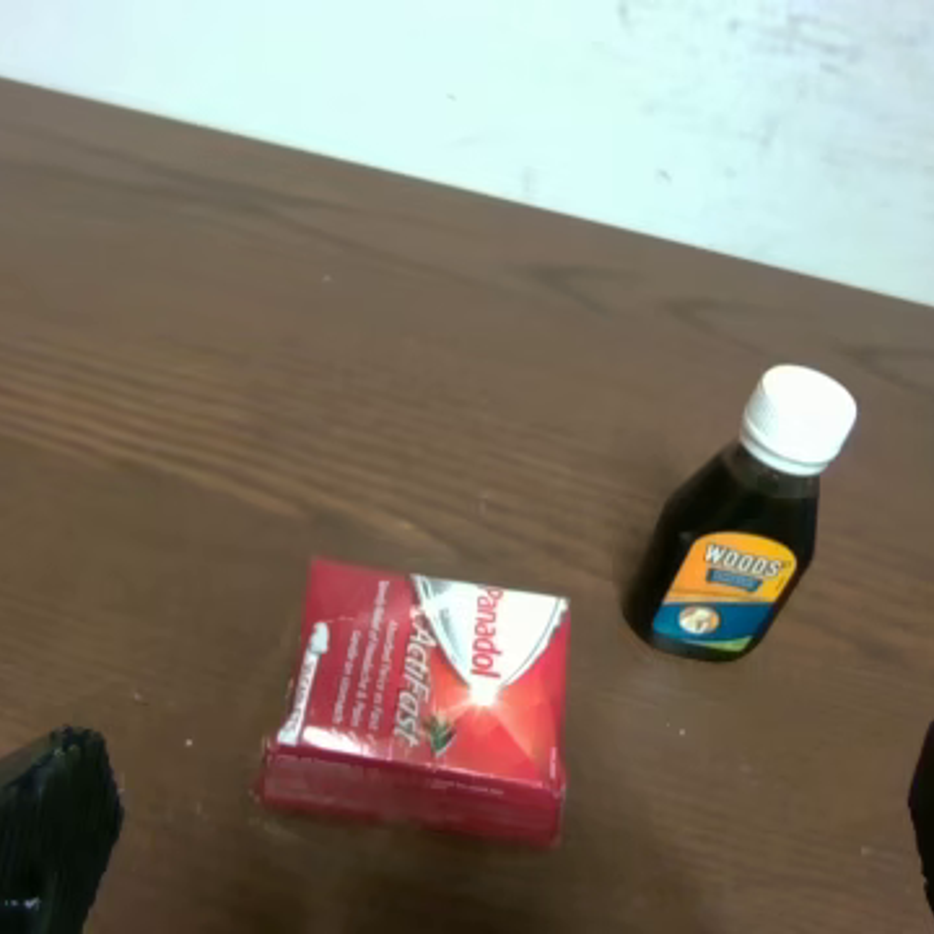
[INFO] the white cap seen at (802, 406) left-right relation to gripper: Right.
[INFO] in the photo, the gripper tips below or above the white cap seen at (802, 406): Below.
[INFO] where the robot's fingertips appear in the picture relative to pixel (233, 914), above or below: Above.
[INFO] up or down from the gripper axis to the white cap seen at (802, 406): Down.
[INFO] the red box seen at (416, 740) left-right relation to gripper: Left.
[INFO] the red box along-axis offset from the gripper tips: 10.4 cm.
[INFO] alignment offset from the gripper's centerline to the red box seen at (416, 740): 2.1 cm left; 9.6 cm down.
